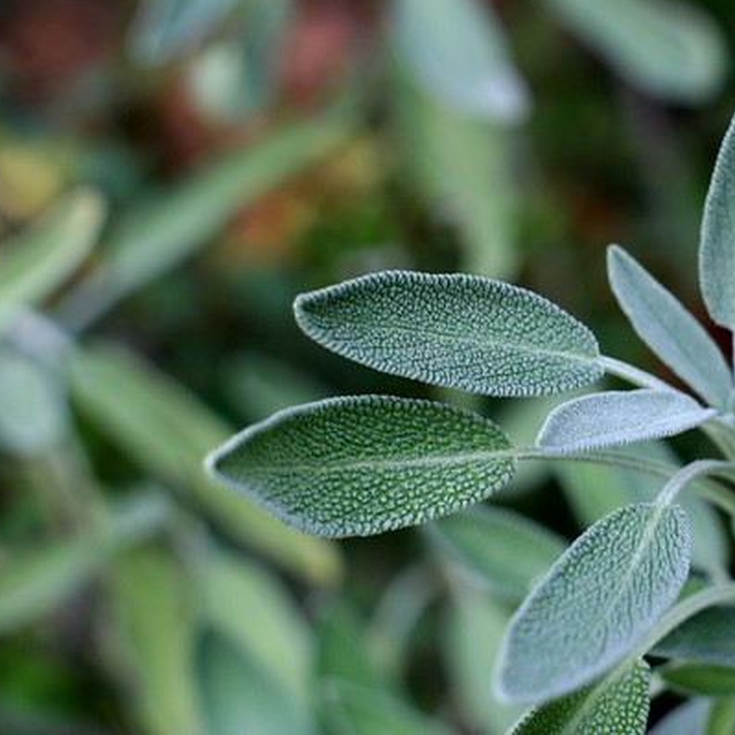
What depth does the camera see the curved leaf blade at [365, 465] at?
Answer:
It's roughly 30.1 cm from the lens.
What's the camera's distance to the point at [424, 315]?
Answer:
29.9 cm or so.
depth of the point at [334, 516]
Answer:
About 29.8 cm.
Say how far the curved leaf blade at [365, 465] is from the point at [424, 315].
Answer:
Just about 2.2 cm.
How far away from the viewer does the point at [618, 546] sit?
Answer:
Around 29.8 cm.
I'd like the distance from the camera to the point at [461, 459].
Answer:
Somewhere near 30.6 cm.
